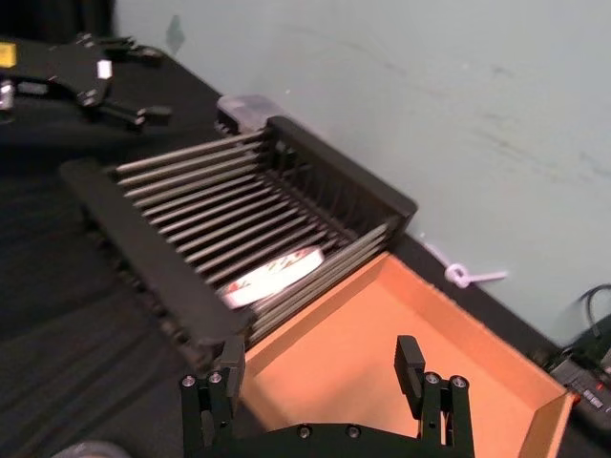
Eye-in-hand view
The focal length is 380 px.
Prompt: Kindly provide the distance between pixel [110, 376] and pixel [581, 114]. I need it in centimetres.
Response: 44.2cm

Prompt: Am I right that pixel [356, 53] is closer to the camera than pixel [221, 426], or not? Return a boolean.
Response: False

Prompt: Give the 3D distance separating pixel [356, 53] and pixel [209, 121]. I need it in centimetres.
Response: 26.5cm

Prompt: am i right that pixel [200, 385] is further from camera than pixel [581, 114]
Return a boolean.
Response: False

